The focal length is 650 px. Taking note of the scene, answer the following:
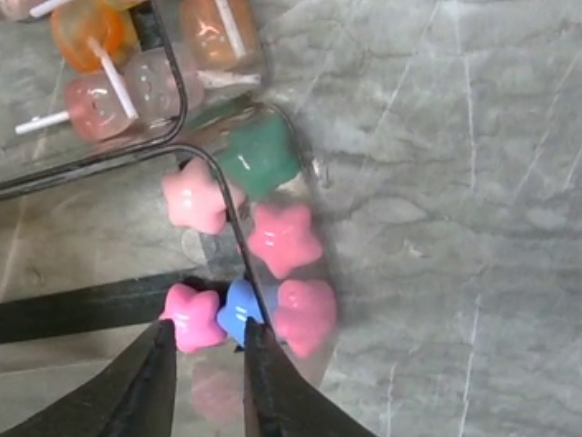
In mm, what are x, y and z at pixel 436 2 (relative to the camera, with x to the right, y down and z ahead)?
(37, -55, 172)

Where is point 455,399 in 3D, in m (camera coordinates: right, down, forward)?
(0.051, 0.057, 0.205)

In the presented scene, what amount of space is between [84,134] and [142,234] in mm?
38

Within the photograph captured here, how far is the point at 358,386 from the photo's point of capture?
213mm

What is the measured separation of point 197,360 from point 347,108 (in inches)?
4.07

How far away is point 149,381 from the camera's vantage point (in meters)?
0.109

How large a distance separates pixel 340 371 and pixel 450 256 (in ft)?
0.176

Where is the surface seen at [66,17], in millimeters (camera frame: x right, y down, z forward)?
(-69, -61, 196)

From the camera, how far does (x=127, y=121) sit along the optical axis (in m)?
0.202

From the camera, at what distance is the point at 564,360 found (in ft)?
0.629

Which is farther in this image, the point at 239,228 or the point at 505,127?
the point at 239,228

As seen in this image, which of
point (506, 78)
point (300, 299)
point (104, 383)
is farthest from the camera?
point (300, 299)

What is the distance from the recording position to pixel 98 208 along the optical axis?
219 mm

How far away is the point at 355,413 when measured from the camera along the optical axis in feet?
0.710

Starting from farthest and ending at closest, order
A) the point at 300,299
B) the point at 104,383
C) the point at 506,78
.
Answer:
the point at 300,299
the point at 506,78
the point at 104,383

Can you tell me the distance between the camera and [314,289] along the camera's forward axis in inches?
7.83

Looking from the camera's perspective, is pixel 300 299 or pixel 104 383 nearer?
pixel 104 383

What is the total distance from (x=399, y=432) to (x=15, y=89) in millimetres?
172

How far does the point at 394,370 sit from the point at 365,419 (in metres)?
0.023

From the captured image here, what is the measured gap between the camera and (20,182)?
225 mm

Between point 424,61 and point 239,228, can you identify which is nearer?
point 424,61

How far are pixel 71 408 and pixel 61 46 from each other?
0.457 feet

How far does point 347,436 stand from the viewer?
0.081m
